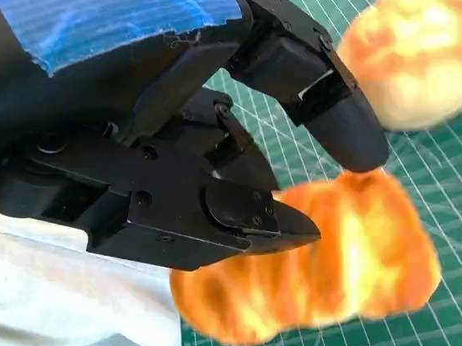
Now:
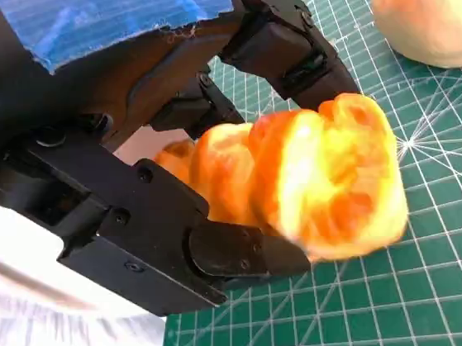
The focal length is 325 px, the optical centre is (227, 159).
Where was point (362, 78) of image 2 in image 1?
hidden
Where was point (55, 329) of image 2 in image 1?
out of view
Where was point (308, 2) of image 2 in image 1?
hidden
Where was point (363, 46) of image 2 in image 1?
hidden
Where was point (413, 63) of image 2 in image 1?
hidden
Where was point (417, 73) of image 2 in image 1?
hidden
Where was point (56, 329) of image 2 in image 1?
out of view
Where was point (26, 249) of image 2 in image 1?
out of view
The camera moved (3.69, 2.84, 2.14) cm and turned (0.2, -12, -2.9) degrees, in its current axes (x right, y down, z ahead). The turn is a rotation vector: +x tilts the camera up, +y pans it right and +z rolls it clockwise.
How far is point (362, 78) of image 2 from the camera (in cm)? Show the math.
In image 1: hidden, so can't triangulate
Estimated depth ~ 16.4 cm
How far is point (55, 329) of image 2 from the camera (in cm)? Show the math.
In image 1: out of view, so can't triangulate
Estimated depth ~ 40.3 cm
